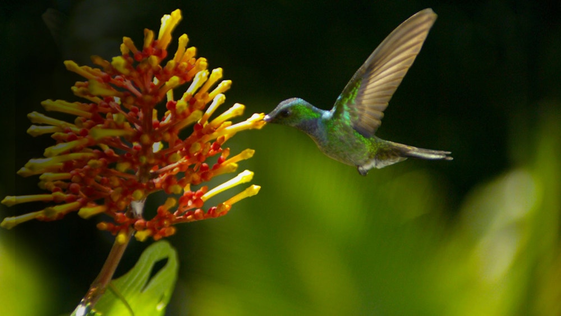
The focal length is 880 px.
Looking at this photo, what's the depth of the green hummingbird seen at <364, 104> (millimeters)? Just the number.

346

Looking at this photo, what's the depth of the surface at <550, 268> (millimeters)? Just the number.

470

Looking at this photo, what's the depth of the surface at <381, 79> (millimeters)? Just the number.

339

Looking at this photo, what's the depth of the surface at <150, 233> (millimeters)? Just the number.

290

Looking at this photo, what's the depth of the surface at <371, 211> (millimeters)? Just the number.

406

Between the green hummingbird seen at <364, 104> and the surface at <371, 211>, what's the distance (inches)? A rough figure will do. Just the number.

3

